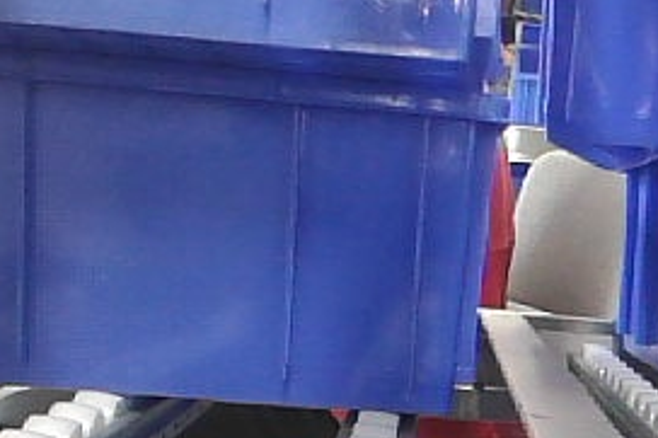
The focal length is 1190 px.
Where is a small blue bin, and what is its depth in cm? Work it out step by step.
Pixel: (160, 228)
Endpoints: (134, 393), (158, 60)
Apparent size = √((158 - 134)² + (393 - 60)²) = 334 px
True size ≈ 17.1 cm
Distance = focal length · true size / apparent size = 1190 · 17.1 / 334 = 60.9 cm
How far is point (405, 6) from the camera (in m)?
0.55
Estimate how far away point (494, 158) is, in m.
0.62
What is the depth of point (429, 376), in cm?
64.3
